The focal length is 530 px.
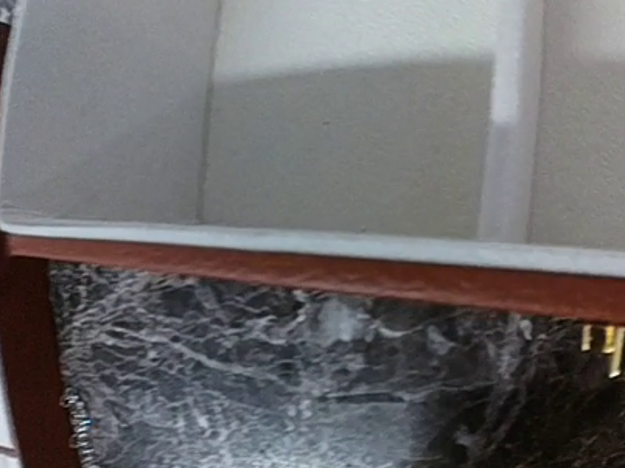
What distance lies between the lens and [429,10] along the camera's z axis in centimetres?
10.7

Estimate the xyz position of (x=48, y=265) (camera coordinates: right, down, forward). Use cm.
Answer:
(-9.3, 1.0, 17.3)

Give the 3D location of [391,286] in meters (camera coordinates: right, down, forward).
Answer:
(0.008, 0.006, 0.057)

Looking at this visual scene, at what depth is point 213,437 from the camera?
0.138m

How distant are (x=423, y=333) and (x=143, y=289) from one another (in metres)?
0.083

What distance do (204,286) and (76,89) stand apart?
0.064 m

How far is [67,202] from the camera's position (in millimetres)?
96

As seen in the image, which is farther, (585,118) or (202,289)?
(202,289)

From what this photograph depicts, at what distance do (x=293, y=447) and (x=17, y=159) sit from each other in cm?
9.2

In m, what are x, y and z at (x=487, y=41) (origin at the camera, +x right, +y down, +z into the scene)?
(0.036, -0.041, 0.102)

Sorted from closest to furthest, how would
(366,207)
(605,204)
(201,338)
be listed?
1. (605,204)
2. (366,207)
3. (201,338)

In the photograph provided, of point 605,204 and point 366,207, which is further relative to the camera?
point 366,207

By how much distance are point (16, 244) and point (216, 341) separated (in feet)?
0.212

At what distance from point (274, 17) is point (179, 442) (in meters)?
0.119

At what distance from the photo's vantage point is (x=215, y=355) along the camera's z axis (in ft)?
0.453

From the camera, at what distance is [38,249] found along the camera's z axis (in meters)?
0.082

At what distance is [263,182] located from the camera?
0.125 m

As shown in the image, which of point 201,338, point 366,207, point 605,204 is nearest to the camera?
point 605,204

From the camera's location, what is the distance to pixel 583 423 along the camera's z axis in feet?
0.315

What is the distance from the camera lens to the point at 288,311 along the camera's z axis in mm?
128

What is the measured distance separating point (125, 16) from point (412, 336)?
0.309 feet

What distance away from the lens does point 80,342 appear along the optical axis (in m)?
0.164

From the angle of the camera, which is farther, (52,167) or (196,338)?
(196,338)
